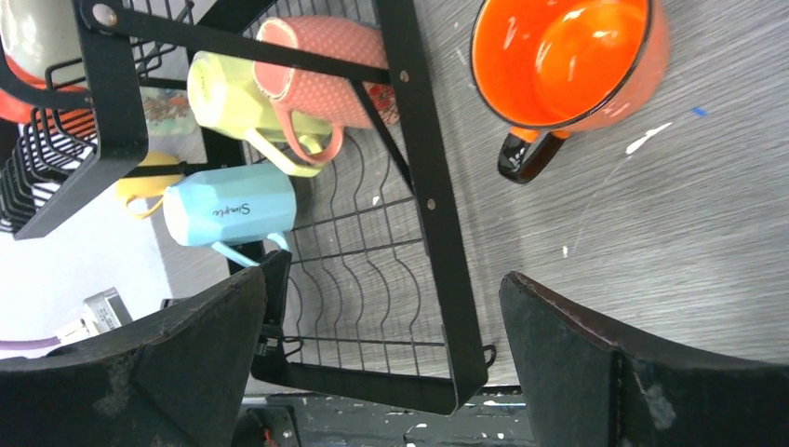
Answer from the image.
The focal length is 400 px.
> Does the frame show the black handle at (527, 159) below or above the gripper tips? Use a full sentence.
The black handle at (527, 159) appears above the gripper tips in the frame.
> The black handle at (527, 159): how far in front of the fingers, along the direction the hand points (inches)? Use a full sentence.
The fingertips would draw level with the black handle at (527, 159) after a forward move of 3.6 inches.
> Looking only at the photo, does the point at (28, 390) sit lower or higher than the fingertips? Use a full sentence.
The point at (28, 390) is lower in the photo.
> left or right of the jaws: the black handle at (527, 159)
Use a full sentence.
Horizontally, the black handle at (527, 159) is offset from the gripper to the right.
